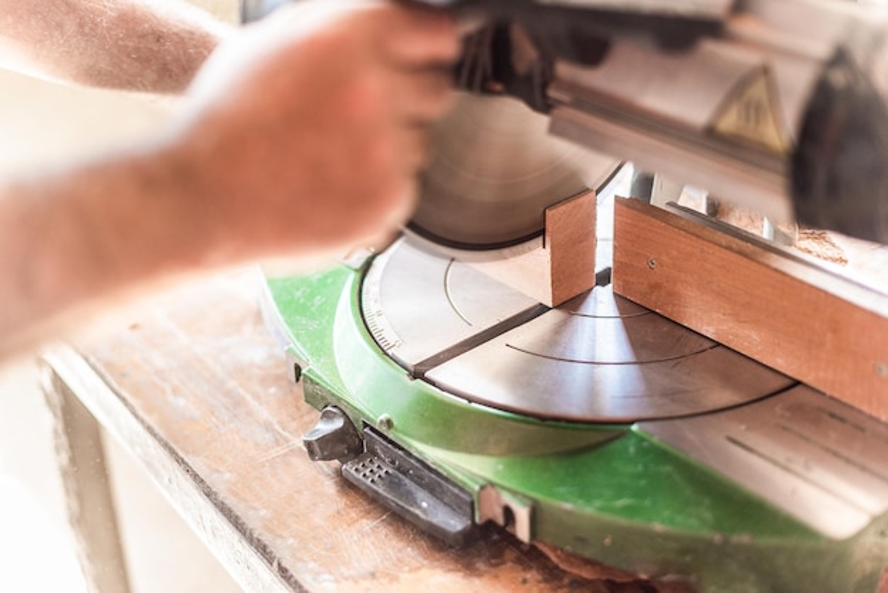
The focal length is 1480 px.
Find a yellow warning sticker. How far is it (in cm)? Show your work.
Position in the image: (753, 114)
Edges: (742, 80), (768, 149)
Apparent size = sqrt((768 - 742)^2 + (149 - 80)^2) = 74 px
Real size ≈ 5.2 cm
Depth = focal length * real size / apparent size = 1480 * 5.2 / 74 = 104.0 cm
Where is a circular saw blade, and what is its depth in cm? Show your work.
Position in the image: (498, 175)
Edges: (417, 206), (612, 158)
Apparent size = sqrt((612 - 417)^2 + (206 - 158)^2) = 201 px
Real size ≈ 17.4 cm
Depth = focal length * real size / apparent size = 1480 * 17.4 / 201 = 128.1 cm
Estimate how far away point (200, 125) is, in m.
1.037
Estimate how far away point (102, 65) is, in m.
1.636
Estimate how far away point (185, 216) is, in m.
1.042
